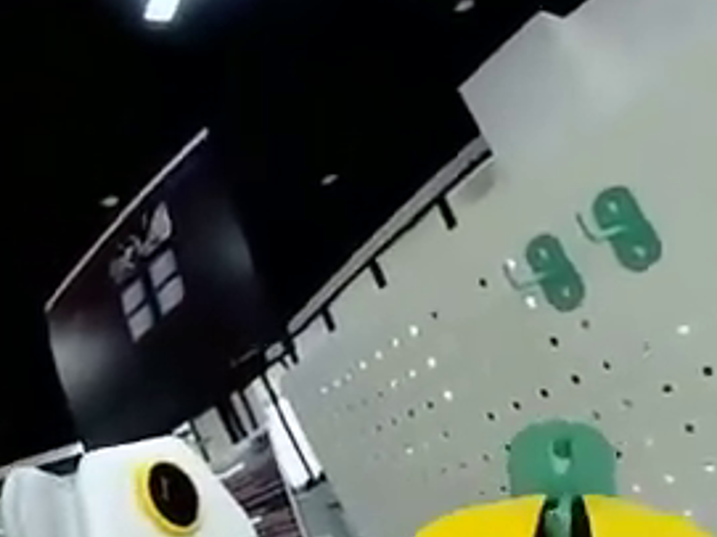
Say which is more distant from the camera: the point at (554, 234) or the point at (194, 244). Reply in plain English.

Of the pair the point at (554, 234) and the point at (194, 244), the one farther out is the point at (194, 244).

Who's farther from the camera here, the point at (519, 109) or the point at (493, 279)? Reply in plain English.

Comparing the point at (493, 279) and the point at (519, 109), the more distant object is the point at (519, 109).

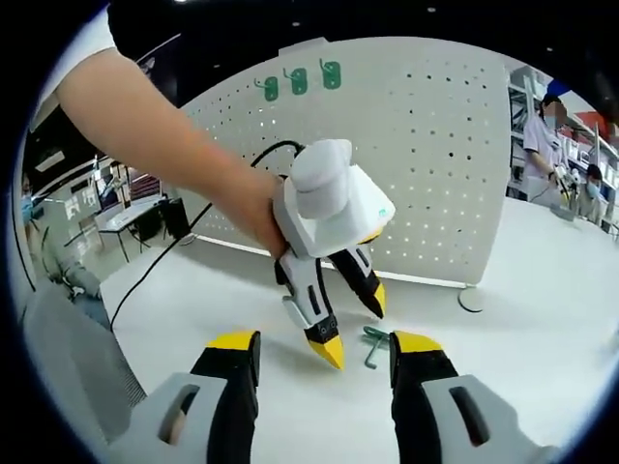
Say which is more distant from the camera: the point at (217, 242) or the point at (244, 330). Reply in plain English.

Of the pair the point at (217, 242) and the point at (244, 330), the one farther out is the point at (217, 242).

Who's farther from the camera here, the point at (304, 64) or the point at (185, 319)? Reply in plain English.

Comparing the point at (185, 319) and the point at (304, 64), the more distant object is the point at (185, 319).

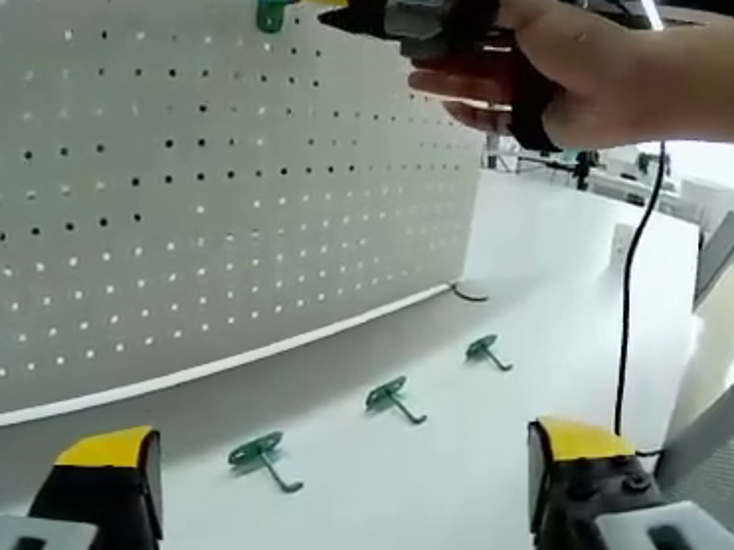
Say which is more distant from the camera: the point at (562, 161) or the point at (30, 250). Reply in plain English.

Of the pair the point at (562, 161) and the point at (30, 250), the one farther out is the point at (562, 161).

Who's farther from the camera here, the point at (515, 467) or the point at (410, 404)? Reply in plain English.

Comparing the point at (410, 404) and the point at (515, 467), the more distant object is the point at (410, 404).

